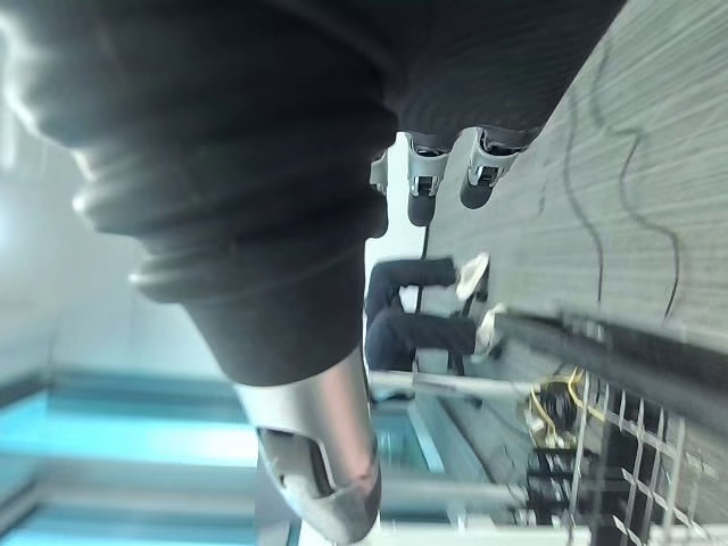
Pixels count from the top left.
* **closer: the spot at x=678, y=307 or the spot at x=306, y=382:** spot at x=306, y=382
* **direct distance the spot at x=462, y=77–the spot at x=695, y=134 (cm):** 94.9
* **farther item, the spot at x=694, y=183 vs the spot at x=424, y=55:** spot at x=694, y=183
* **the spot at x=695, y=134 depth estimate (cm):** 68.1
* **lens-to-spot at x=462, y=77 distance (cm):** 6.5
